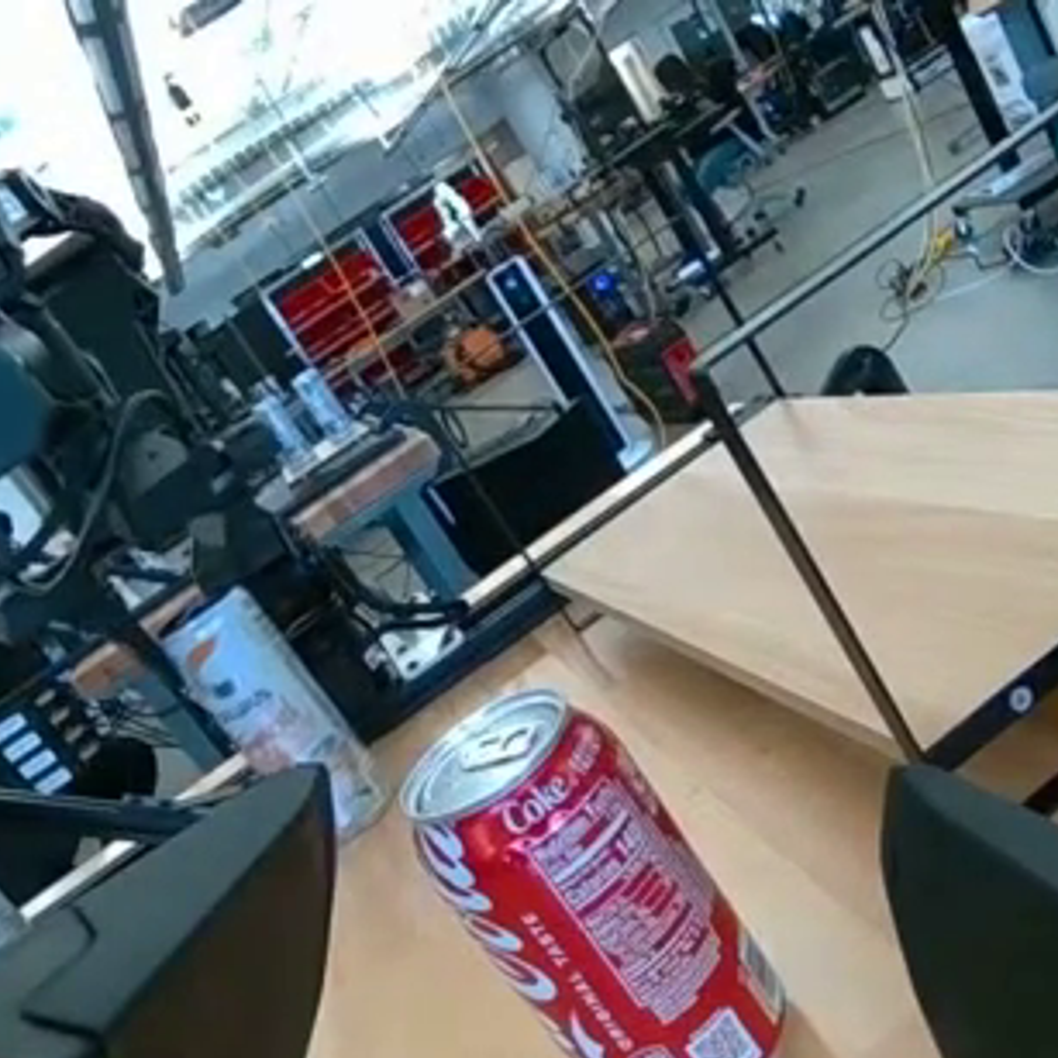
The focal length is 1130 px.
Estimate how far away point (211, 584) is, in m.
0.62
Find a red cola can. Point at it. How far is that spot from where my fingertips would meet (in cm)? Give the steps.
Where the fingertips would meet: pixel (624, 810), depth ~ 10.9 cm
Red cola can: pixel (601, 914), depth ~ 29.2 cm
Ahead = object depth - fingertip depth = 29.2 - 10.9 = 18.3 cm
Right of the fingertips ~ 1.2 cm
Down from the fingertips ~ 5.8 cm
Distance = sqrt(ahead**2 + right**2 + down**2) = sqrt(18.3**2 + 1.2**2 + 5.8**2) = 19.2 cm
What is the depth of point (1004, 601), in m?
0.38
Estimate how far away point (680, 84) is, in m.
4.49
